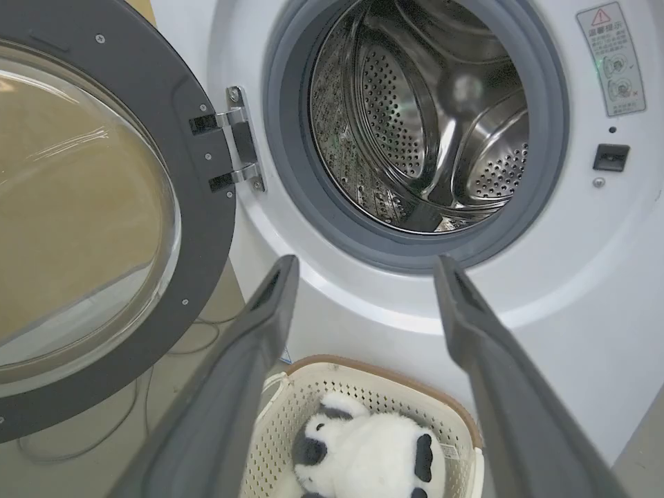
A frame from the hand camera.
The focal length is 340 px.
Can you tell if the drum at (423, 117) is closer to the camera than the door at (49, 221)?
No.
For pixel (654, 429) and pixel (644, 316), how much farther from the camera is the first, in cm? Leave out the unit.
21.3
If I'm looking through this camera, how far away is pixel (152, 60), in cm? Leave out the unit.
35.0
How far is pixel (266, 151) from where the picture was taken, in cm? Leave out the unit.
46.3
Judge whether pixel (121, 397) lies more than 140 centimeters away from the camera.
No.
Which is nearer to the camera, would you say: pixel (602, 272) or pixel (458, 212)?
pixel (602, 272)
